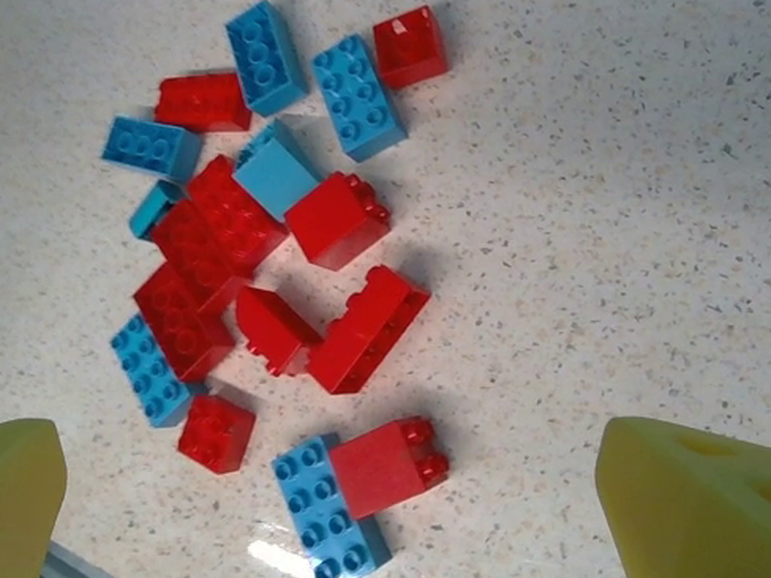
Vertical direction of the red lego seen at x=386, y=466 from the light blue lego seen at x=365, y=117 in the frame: down
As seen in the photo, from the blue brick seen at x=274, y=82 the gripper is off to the right.
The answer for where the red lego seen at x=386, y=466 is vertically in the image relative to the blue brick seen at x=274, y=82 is down.
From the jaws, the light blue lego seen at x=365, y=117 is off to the right as seen in the photo.
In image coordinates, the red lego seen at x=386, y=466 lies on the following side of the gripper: right.
